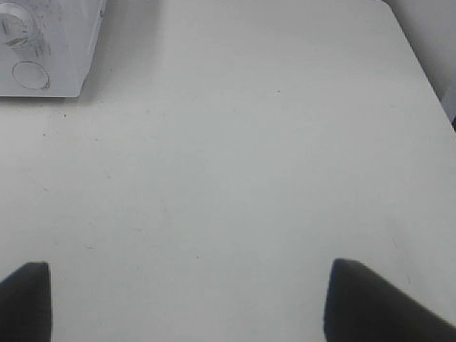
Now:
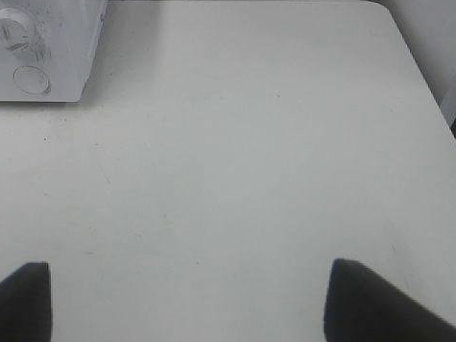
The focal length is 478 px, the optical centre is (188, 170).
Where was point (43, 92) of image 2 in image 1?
[42, 87]
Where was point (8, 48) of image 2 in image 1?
[7, 43]
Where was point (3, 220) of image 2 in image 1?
[2, 215]
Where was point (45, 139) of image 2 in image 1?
[45, 135]
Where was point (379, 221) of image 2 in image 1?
[379, 217]
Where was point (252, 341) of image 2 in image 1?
[251, 337]
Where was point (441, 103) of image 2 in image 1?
[442, 99]
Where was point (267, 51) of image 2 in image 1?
[267, 47]
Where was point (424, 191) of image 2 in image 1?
[425, 187]
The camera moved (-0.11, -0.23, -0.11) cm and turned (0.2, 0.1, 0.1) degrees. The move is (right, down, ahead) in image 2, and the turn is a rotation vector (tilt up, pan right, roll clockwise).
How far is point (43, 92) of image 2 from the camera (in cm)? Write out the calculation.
In image 1: (42, 87)
Lens distortion: small
Without the rotation = (42, 87) rotated by (-0.2, -0.1, -0.1) degrees = (41, 89)
Disparity in y = 89 - 92 = -3 px, too small to triangulate
Estimated depth ~ 51.1 cm
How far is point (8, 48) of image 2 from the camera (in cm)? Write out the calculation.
In image 1: (7, 43)
Lens distortion: small
Without the rotation = (7, 43) rotated by (-0.2, -0.1, -0.1) degrees = (6, 45)
Disparity in y = 45 - 48 = -3 px, too small to triangulate
Estimated depth ~ 45.0 cm
